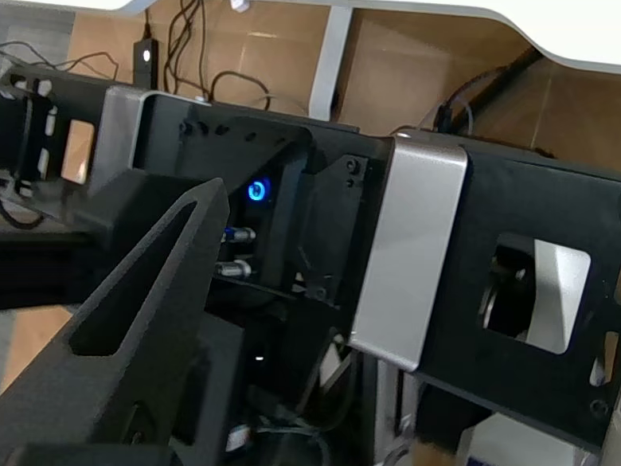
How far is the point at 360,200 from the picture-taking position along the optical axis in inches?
13.43

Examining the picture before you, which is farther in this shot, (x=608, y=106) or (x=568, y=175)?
(x=608, y=106)

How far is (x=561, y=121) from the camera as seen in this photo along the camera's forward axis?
845mm

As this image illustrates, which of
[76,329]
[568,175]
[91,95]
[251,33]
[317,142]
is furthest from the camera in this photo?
[251,33]

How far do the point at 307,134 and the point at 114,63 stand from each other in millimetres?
1395

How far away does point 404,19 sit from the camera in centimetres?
103.8

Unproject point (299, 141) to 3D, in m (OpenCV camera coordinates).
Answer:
(-0.006, -0.066, 0.370)

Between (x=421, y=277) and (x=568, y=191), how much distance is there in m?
0.099

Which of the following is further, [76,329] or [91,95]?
[91,95]

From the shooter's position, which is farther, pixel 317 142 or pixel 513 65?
pixel 513 65

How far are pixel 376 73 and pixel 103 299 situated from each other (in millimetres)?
1061

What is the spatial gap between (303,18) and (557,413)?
1.099 meters

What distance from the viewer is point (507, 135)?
2.953 ft

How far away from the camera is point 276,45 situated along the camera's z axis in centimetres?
122.4

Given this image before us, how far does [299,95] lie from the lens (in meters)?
1.180

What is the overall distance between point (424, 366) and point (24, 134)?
484 millimetres

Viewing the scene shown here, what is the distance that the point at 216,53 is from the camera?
133.5cm

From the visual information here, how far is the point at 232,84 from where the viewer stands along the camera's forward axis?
1.299m

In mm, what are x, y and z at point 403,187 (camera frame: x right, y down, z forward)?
(59, -29, 319)

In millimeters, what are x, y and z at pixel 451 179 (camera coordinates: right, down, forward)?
(85, -32, 300)

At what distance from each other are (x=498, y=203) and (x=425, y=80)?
31.20 inches

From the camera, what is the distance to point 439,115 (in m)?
0.982

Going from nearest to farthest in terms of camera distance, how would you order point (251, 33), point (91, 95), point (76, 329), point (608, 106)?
1. point (76, 329)
2. point (91, 95)
3. point (608, 106)
4. point (251, 33)
